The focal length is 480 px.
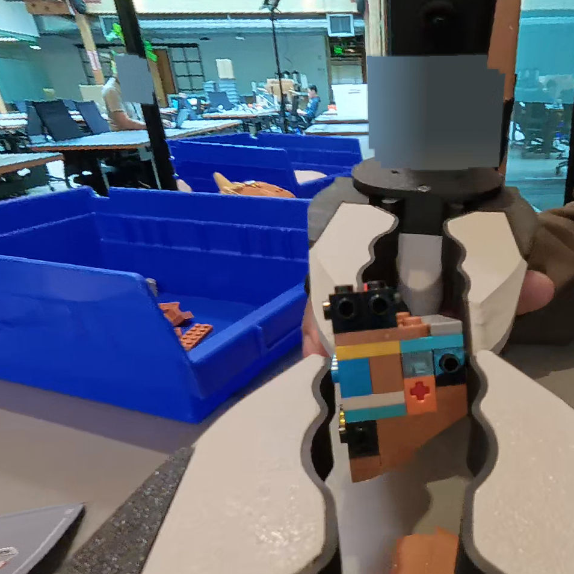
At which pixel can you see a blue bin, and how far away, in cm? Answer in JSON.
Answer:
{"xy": [73, 316], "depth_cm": 32.1}

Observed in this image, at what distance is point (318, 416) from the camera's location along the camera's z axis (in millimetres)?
100

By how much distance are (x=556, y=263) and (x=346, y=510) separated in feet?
0.731

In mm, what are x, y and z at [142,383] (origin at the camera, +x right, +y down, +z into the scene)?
(-85, 65, 320)

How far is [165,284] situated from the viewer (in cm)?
56.0

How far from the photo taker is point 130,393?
1.096 ft

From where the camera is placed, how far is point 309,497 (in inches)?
3.04

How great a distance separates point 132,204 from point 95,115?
17.423ft

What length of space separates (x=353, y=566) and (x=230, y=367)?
0.156 metres

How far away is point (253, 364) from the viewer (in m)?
0.346

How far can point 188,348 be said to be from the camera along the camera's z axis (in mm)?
420

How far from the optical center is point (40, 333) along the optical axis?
1.148ft

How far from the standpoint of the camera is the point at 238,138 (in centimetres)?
111.8

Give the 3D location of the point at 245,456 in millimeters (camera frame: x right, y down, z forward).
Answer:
(-8, 32, 90)
